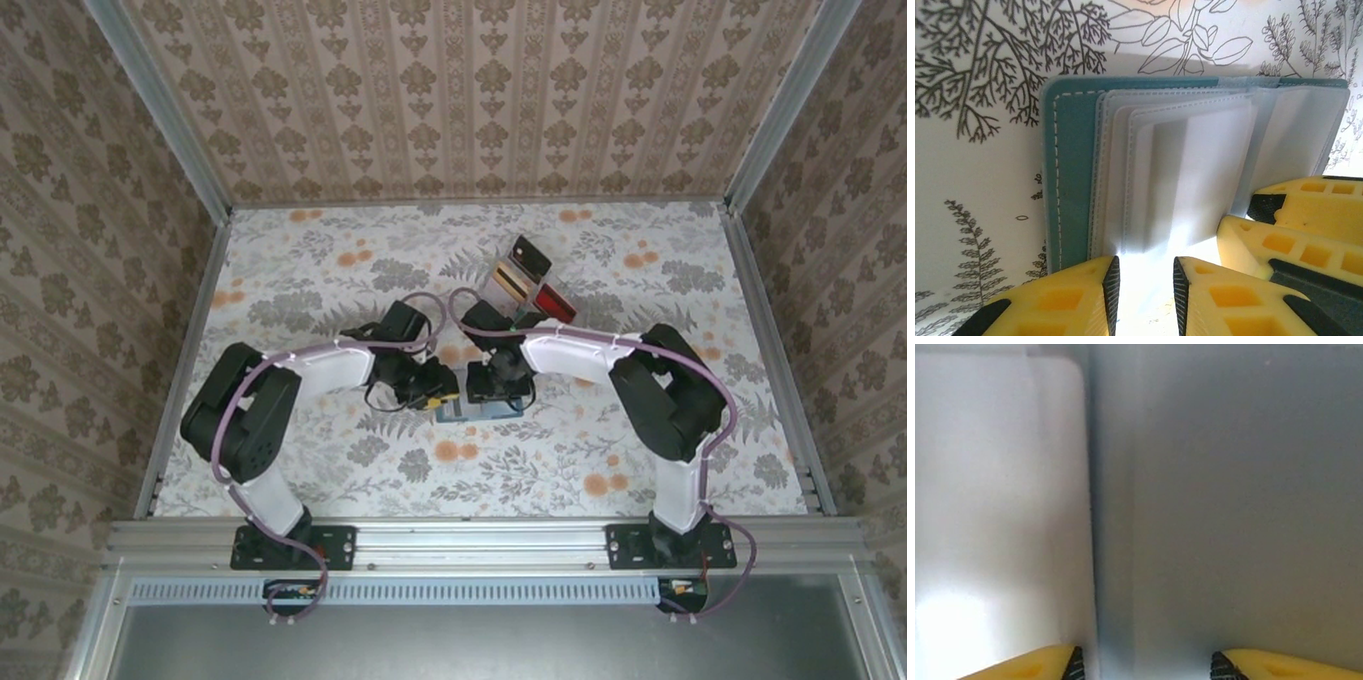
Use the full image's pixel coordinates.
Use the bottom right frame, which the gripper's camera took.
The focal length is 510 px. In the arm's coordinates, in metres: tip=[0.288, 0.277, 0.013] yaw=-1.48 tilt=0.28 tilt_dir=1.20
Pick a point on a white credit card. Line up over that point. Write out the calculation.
White credit card: pixel (973, 484)
Where the gripper would land: (1157, 665)
Gap right in the image: about -0.029 m
Gap up in the image: about 0.036 m
Image right, in the arm's axes = (cos(yaw), sin(yaw)) = (cos(-1.48), sin(-1.48)) = (0.091, -0.996)
Image up, in the arm's axes = (-sin(yaw), cos(yaw)) = (0.996, 0.091)
Move = gap right * image right + gap up * image up = -0.029 * (0.091, -0.996) + 0.036 * (0.996, 0.091) = (0.033, 0.032) m
New position = tip + move = (0.288, 0.277) + (0.033, 0.032) = (0.321, 0.309) m
Length of the move = sqrt(0.033^2 + 0.032^2) = 0.046 m
Lined up before moving (within 0.02 m)? 0.046 >= 0.02, so no
